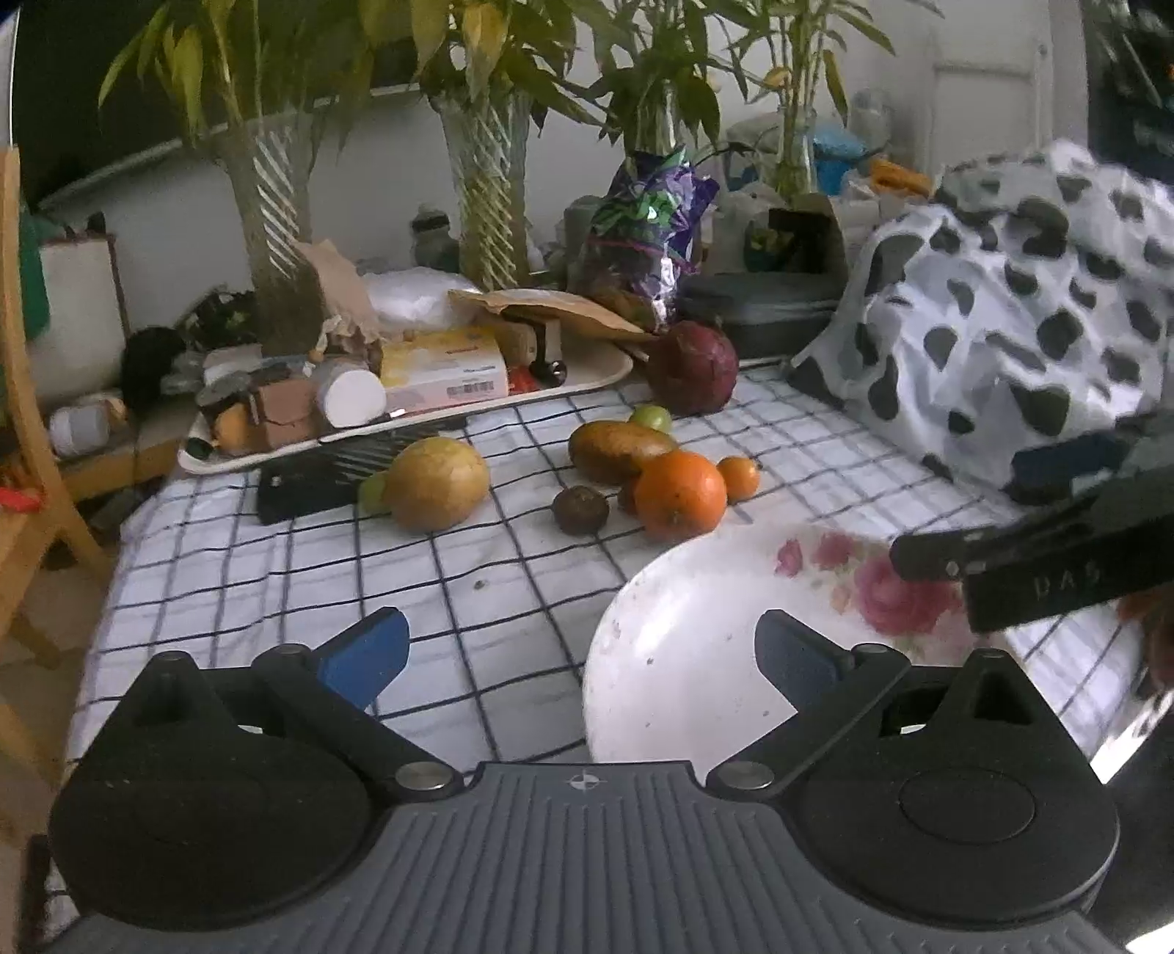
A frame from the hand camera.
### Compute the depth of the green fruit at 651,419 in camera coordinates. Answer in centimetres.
39.7 centimetres.

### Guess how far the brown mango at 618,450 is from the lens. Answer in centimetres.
34.6 centimetres.

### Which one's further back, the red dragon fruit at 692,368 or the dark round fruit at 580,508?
The red dragon fruit.

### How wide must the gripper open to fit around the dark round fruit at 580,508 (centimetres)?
3.5 centimetres.

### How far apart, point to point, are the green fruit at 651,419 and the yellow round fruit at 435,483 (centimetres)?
17.2 centimetres.

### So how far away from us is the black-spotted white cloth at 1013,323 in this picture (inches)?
16.4 inches.

